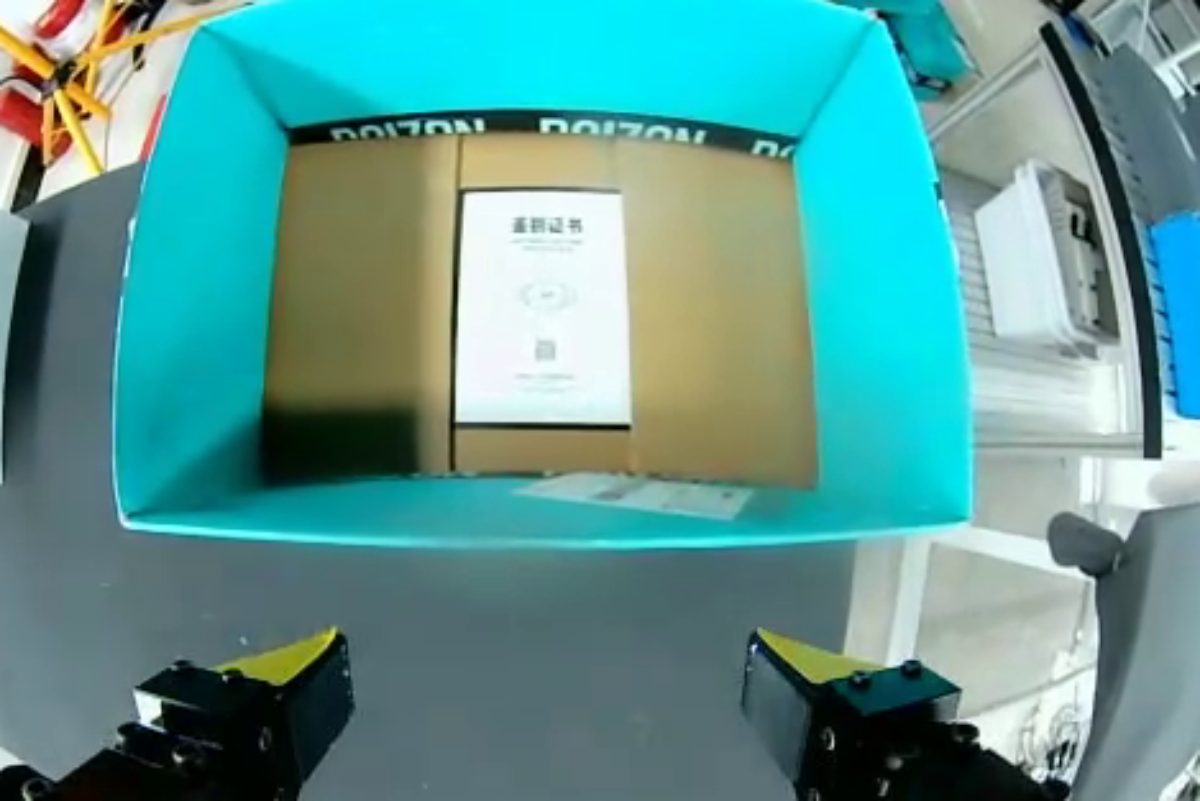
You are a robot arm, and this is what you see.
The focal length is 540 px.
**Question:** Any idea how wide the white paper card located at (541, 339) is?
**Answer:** ~11.2cm

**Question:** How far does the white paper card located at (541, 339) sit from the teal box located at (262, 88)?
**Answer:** ~26.8cm

